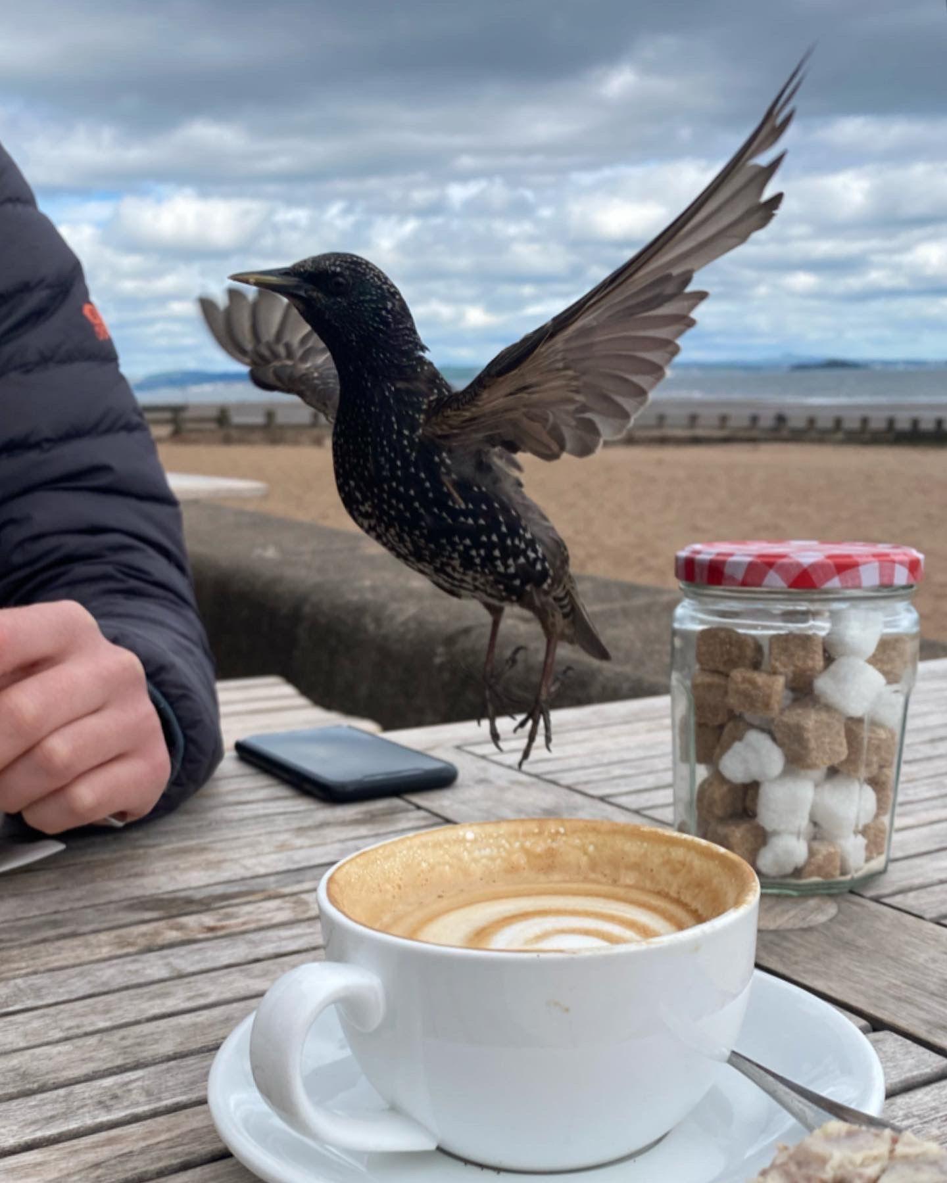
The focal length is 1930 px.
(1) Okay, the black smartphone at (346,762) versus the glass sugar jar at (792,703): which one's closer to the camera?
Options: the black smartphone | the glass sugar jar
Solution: the glass sugar jar
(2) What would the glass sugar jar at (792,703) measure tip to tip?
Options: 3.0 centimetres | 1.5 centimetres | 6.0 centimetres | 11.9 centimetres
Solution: 11.9 centimetres
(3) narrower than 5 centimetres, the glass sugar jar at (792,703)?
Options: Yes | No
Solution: No
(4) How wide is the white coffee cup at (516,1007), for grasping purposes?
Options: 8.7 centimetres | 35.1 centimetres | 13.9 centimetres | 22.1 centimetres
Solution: 8.7 centimetres
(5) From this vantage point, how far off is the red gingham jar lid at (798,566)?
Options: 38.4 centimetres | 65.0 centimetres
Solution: 65.0 centimetres
